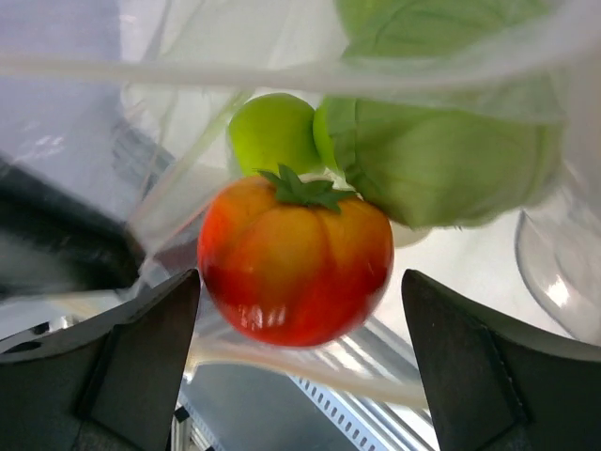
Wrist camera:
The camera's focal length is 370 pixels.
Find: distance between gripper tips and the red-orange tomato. 2.4 centimeters.
